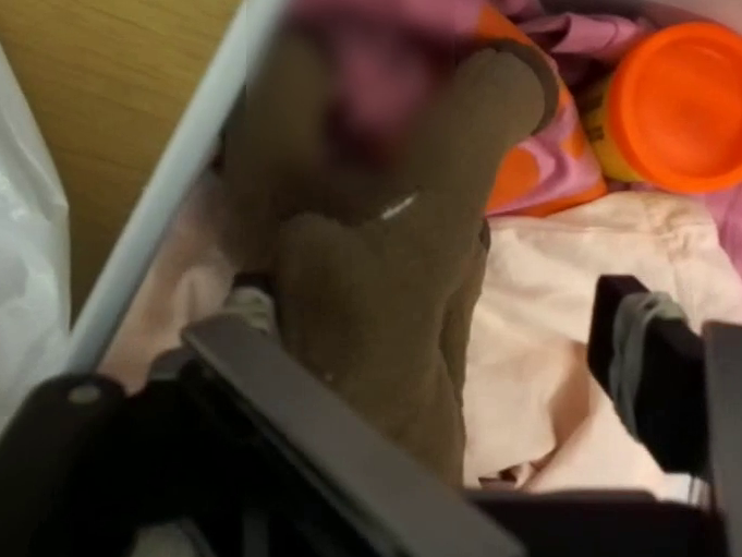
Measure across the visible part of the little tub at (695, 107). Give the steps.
Real span ≈ 5.0 cm
Edges: (680, 23), (680, 193)
Apparent span = 193 - 23 = 170 px
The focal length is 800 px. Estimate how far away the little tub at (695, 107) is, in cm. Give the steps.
Depth = focal length × real span / apparent span = 800 × 5.0 / 170 = 23.5 cm
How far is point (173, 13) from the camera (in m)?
0.267
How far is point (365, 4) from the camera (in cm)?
21.5
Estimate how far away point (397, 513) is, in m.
0.081
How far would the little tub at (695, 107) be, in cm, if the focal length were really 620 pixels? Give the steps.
Depth = focal length × real span / apparent span = 620 × 5.0 / 170 = 18.2 cm
